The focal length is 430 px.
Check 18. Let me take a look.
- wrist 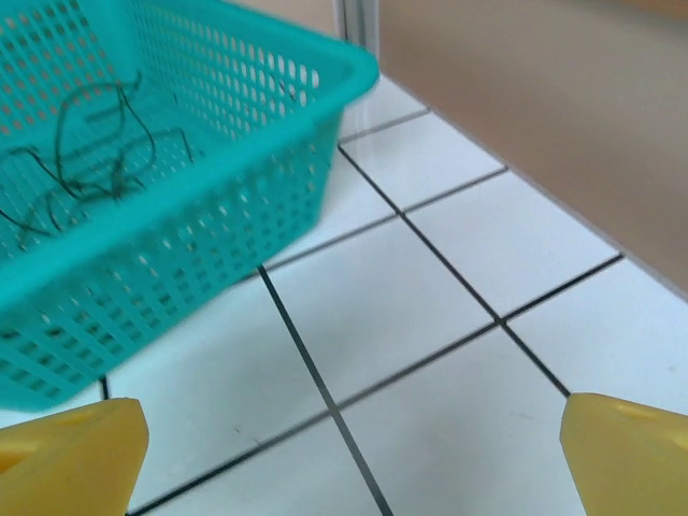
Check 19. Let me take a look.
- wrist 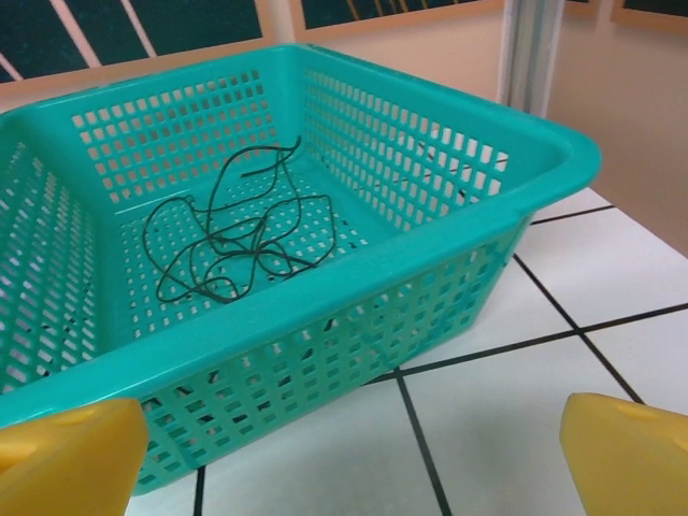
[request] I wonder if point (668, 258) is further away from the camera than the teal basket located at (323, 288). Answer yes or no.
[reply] yes
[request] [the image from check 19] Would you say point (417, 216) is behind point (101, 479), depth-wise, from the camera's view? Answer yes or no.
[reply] yes
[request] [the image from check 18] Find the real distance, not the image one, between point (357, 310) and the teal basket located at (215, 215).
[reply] roughly 9.4 centimeters
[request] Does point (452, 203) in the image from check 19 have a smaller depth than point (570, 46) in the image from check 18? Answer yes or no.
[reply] yes
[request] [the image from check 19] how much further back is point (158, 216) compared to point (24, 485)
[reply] roughly 31.5 centimeters
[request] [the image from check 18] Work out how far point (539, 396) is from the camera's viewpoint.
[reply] roughly 19.8 centimeters
